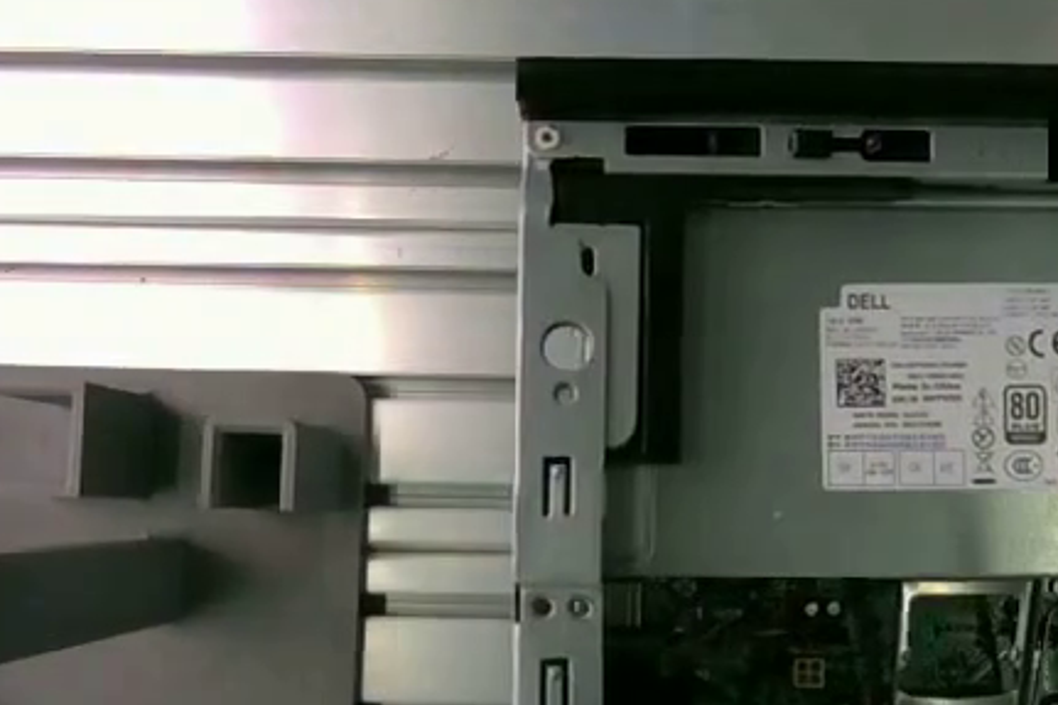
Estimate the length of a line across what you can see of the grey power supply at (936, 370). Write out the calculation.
Physical size ≈ 7.7 cm
Edges: (936, 202), (936, 576)
Apparent size = 576 - 202 = 374 px
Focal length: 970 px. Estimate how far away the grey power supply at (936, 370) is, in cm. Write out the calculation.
Distance = focal length · physical size / apparent size = 970 · 7.7 / 374 = 20.0 cm
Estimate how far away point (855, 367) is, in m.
0.200
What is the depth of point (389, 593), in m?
0.354
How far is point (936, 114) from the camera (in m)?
0.191
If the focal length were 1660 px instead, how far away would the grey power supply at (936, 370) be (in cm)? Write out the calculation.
Distance = focal length · physical size / apparent size = 1660 · 7.7 / 374 = 34.2 cm
